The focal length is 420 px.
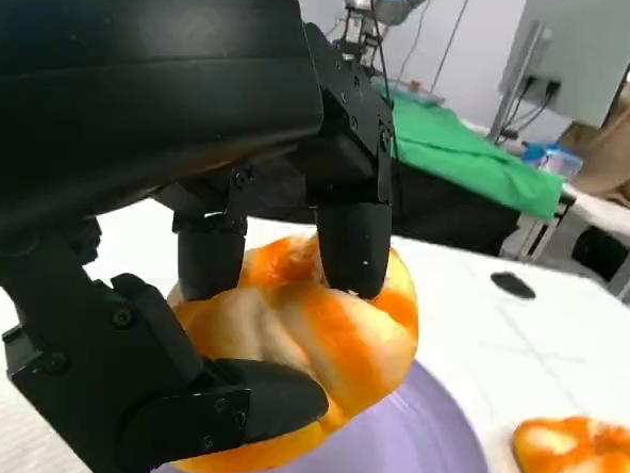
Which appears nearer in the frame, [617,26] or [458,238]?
[458,238]

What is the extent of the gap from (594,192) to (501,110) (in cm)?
40.9

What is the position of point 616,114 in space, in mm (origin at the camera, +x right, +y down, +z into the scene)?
(724, -294, 976)

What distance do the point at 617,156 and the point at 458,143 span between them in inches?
18.07

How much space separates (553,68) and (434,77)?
0.891m

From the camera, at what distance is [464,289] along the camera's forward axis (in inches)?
18.67

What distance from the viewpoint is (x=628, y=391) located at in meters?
0.369

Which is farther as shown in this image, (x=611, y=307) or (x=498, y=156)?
(x=498, y=156)

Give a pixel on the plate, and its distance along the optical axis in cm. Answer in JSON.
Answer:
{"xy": [410, 456], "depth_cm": 23.8}

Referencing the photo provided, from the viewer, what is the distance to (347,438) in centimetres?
24.0

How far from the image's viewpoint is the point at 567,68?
1.073 metres

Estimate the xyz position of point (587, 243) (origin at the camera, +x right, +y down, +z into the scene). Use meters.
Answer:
(1.020, 0.026, 1.518)

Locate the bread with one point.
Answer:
(304, 340)

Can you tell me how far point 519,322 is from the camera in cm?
43.9

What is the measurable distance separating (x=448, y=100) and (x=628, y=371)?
71.64 inches

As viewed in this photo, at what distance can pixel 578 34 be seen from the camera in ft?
3.399

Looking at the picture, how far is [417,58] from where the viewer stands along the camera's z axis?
1.935m

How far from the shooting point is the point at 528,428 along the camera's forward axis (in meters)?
0.256
